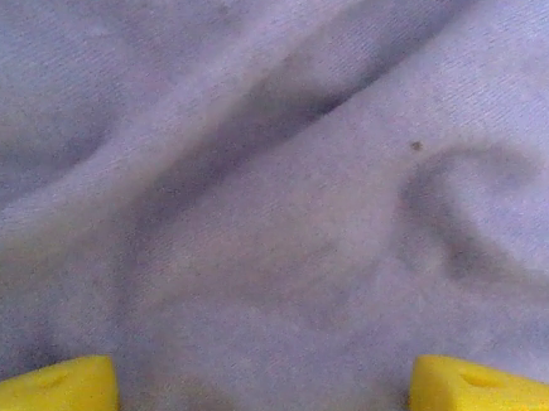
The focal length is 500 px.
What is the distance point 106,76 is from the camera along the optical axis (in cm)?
8.7

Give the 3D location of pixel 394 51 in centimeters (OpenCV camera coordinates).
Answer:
(2.4, -3.1, 9.8)

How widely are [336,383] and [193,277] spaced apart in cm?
3.6

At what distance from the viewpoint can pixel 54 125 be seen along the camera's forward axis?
0.086 m

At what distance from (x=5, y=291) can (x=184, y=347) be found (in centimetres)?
3.5

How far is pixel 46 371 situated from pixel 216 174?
1.77 inches

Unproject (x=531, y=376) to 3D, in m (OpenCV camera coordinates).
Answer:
(0.055, 0.036, 0.107)

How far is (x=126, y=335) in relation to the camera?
94 millimetres

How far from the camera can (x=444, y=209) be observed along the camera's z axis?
101mm

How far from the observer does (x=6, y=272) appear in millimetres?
88

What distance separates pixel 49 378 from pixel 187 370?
24 millimetres

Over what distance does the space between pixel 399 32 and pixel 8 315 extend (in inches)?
3.61

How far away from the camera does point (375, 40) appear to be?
0.317ft

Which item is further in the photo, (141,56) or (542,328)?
(542,328)

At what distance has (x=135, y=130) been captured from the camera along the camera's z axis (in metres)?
0.085

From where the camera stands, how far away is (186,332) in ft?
0.313

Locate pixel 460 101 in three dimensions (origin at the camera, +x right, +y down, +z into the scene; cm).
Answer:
(3.5, -2.0, 9.3)

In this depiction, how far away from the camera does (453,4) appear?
97mm
